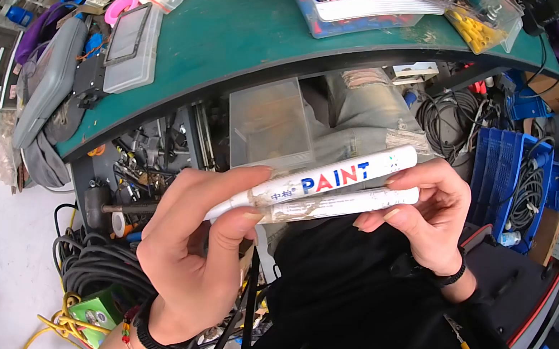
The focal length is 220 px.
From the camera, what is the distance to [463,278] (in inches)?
8.01

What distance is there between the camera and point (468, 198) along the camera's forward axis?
13.5 cm

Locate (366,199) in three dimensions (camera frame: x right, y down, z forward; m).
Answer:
(0.055, 0.016, 0.133)

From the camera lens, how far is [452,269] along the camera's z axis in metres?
0.165

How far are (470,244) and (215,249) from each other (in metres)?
0.920

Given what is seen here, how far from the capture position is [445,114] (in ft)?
2.975

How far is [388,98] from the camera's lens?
395mm

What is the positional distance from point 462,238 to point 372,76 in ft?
2.785

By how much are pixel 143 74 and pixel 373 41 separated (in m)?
0.214

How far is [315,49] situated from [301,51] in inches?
0.48

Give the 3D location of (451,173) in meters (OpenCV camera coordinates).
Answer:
(0.128, -0.001, 0.127)

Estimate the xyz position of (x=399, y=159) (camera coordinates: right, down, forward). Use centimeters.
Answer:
(7.1, -0.9, 11.6)

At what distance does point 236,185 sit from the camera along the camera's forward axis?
0.375 feet

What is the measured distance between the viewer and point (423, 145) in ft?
1.240

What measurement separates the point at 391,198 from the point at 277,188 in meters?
0.078

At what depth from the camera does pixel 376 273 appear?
0.254m

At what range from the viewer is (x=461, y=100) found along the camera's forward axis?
0.769 m
